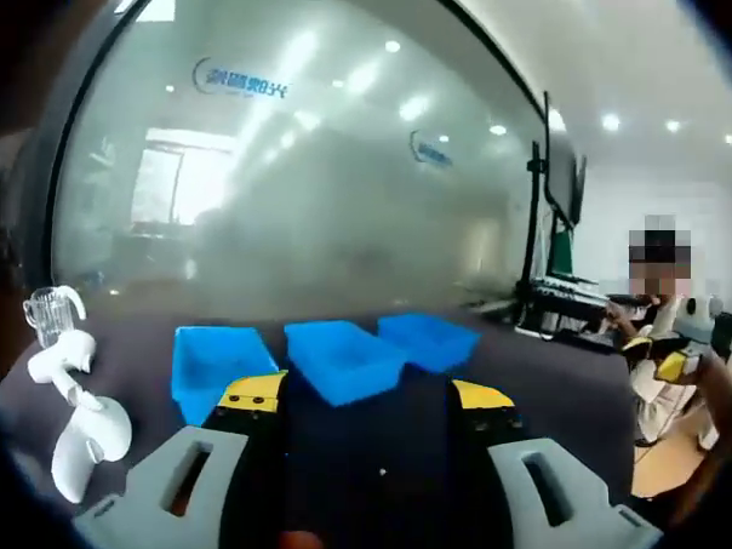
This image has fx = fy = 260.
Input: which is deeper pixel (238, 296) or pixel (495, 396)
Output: Pixel (238, 296)
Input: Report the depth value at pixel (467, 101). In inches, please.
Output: 33.8 in
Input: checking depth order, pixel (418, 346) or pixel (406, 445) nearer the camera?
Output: Pixel (406, 445)
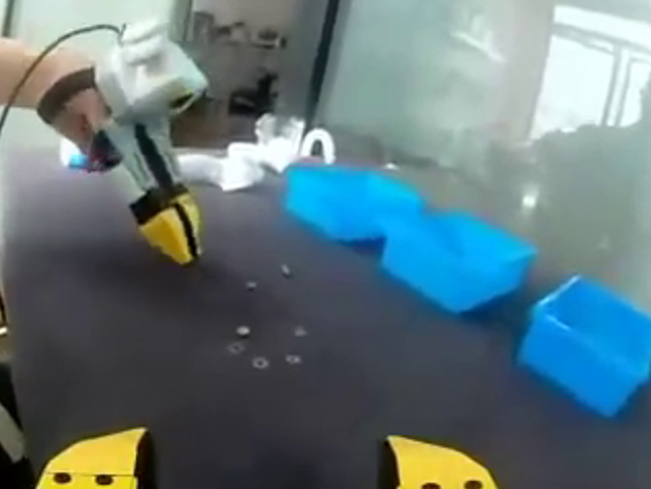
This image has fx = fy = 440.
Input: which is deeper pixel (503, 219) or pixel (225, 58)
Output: Pixel (225, 58)
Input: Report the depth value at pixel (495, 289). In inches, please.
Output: 17.5 in
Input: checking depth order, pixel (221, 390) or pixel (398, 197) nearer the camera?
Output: Pixel (221, 390)
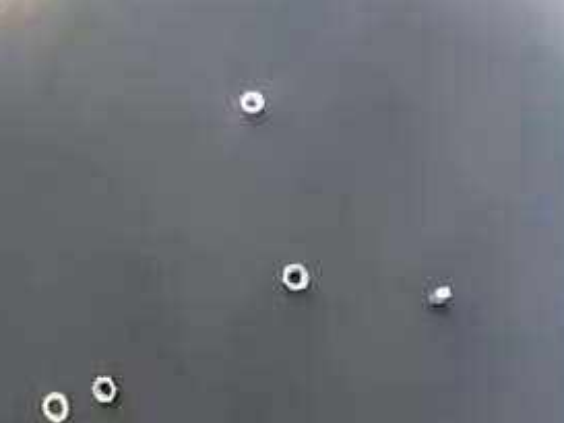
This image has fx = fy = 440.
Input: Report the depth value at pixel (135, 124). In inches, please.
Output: 5.9 in
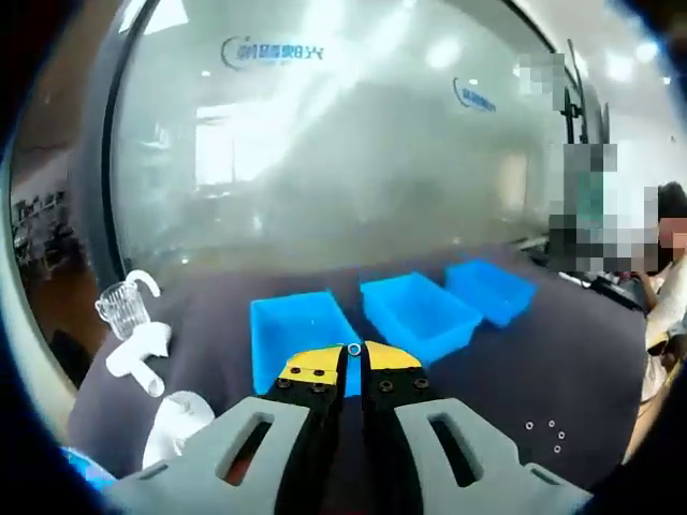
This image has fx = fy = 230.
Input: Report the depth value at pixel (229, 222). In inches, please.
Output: 17.2 in
